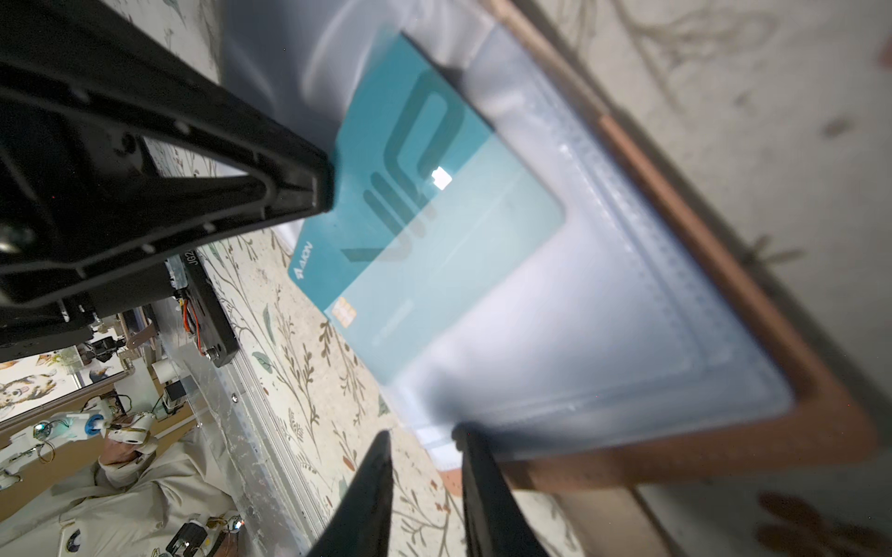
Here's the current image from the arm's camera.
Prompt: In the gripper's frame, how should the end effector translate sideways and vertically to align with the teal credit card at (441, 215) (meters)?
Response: 0.001 to the right / 0.067 up

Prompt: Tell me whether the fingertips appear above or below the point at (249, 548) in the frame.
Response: above

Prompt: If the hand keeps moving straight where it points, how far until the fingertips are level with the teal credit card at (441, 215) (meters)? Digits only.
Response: 0.007

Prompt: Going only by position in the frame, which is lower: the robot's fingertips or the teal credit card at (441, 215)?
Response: the robot's fingertips

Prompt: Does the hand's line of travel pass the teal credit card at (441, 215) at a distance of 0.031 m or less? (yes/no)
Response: no

